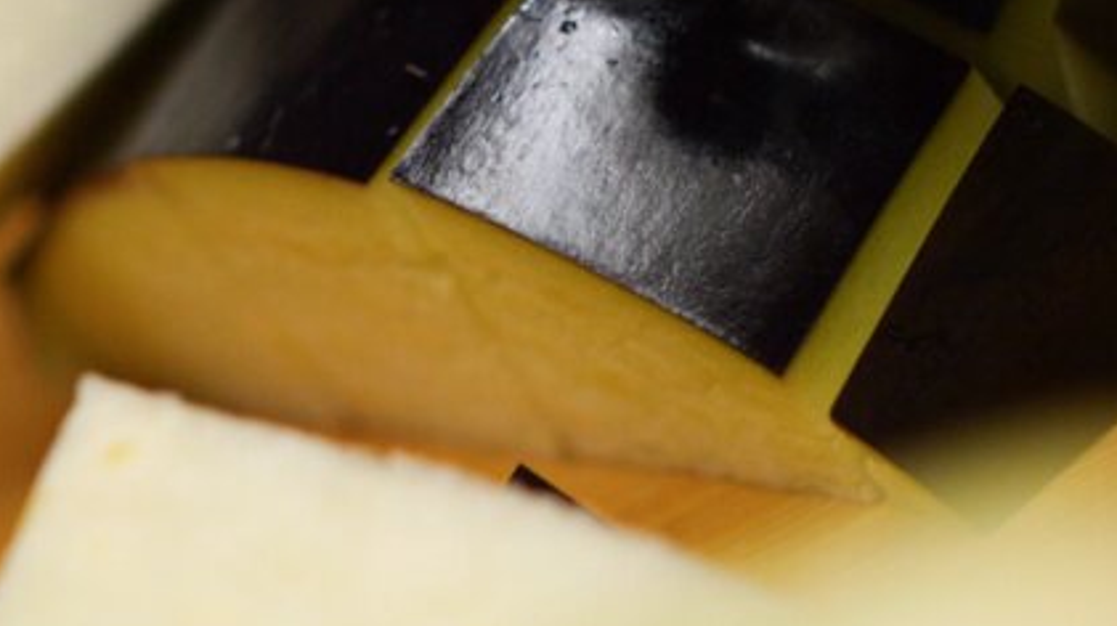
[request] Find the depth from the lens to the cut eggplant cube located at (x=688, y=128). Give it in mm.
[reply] Its depth is about 164 mm.
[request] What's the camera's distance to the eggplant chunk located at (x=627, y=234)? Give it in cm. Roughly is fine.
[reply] 16 cm or so.
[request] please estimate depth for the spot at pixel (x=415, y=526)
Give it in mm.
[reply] It's about 154 mm away.
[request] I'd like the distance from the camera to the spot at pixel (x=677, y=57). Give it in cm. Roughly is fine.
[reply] Somewhere near 17 cm.
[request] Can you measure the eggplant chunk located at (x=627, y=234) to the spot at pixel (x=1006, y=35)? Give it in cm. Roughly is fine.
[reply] Best guess: 2 cm.
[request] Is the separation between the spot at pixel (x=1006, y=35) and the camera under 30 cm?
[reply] Yes
